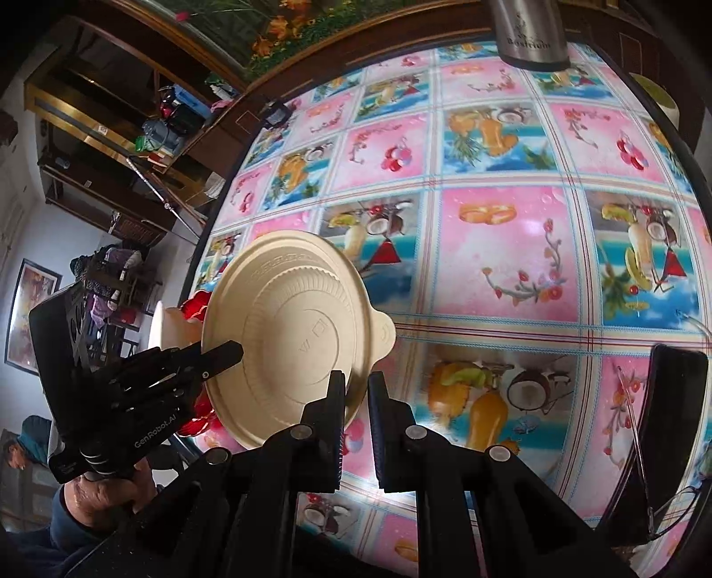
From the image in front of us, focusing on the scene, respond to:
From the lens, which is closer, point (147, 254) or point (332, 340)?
point (332, 340)

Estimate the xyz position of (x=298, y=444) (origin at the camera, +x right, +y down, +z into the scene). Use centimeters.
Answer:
(-1.6, 4.1, 7.3)

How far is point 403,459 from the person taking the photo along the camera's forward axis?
2.75 inches

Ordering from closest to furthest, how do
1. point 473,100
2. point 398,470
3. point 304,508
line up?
point 398,470 < point 304,508 < point 473,100

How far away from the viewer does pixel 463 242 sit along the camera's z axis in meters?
0.221

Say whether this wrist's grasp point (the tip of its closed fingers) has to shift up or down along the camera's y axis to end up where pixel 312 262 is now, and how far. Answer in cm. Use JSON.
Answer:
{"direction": "up", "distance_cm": 6.6}

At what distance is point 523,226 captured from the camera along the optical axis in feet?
0.640

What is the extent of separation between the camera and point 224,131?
1190 millimetres

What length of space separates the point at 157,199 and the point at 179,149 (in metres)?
2.270

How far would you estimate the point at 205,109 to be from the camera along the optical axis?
3.767 ft

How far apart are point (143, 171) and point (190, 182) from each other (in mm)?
464

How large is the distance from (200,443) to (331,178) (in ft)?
1.396

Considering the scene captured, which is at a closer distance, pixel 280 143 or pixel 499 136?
pixel 499 136

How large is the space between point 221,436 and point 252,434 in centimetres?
18.8

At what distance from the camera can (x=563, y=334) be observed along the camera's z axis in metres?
0.158

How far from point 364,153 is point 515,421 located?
34.7 centimetres

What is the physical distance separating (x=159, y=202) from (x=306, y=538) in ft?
13.706

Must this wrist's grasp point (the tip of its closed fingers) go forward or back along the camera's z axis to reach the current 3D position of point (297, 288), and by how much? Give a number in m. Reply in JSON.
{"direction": "forward", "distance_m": 0.065}

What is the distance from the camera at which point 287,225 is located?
0.356 m

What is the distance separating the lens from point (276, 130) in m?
0.508

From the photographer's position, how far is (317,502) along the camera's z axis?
0.211 metres

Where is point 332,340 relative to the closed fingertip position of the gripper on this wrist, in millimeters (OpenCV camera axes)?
(-14, -15, 47)

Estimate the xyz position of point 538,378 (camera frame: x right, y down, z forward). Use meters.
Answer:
(0.135, 0.052, 0.160)

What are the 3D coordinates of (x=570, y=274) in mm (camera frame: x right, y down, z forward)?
(173, -26, 164)

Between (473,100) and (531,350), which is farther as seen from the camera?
(473,100)

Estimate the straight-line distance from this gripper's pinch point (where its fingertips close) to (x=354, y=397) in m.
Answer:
0.007

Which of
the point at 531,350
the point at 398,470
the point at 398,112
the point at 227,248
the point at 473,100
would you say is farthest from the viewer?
the point at 227,248
